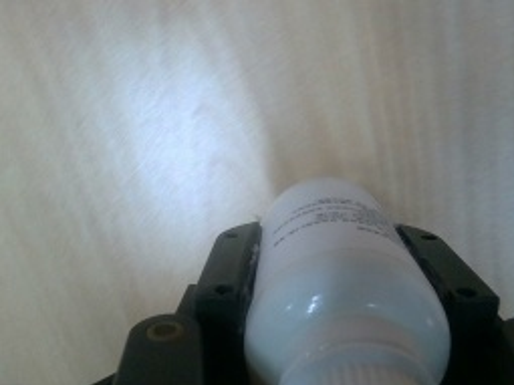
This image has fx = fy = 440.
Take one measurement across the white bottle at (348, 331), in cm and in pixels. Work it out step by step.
Actual size ~ 3.3 cm
Endpoints: (246, 333), (446, 330)
Size in the image = sqrt((446 - 246)**2 + (333 - 330)**2) = 200 px
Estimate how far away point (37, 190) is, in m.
0.133
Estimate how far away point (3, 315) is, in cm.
14.9
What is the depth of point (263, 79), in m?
0.119
